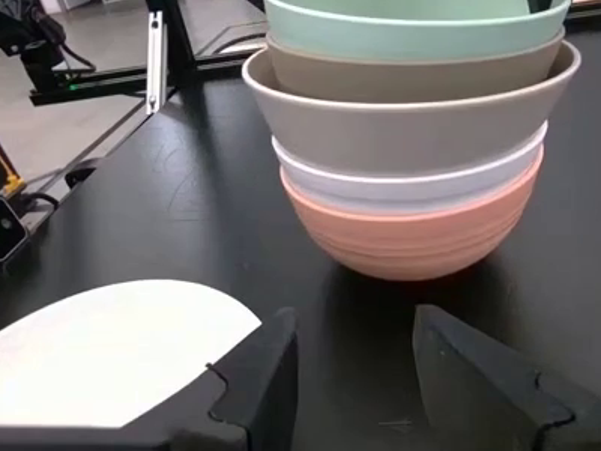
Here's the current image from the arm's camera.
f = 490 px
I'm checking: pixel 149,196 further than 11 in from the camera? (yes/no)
Yes.
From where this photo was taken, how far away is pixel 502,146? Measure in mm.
From the lens, pixel 502,146 is about 165 mm away.
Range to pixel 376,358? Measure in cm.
Seen from the camera, pixel 376,358 lies at a depth of 21.6 cm.
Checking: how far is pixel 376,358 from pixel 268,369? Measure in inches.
The distance of pixel 376,358 from pixel 268,369 is about 6.1 in.
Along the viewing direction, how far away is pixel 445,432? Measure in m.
From the lens, pixel 445,432 is about 0.084 m away.
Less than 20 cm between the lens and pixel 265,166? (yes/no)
No.
